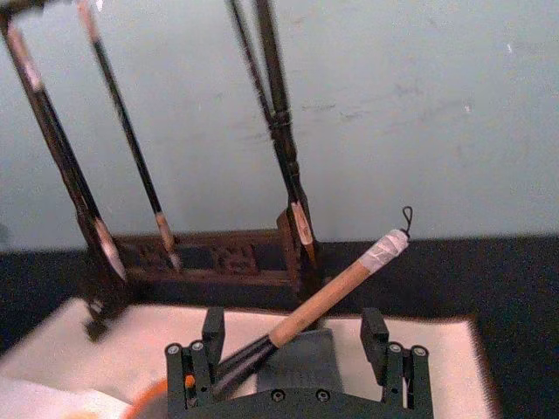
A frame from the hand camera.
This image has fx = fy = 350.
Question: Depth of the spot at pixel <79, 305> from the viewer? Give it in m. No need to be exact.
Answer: 0.47 meters

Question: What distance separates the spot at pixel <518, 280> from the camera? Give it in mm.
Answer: 331 millimeters

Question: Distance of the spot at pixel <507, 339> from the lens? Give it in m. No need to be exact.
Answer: 0.28 meters

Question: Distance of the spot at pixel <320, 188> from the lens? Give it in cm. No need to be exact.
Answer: 45 centimeters

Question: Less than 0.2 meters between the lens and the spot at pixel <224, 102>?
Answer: no

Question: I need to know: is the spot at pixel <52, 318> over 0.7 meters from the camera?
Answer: no

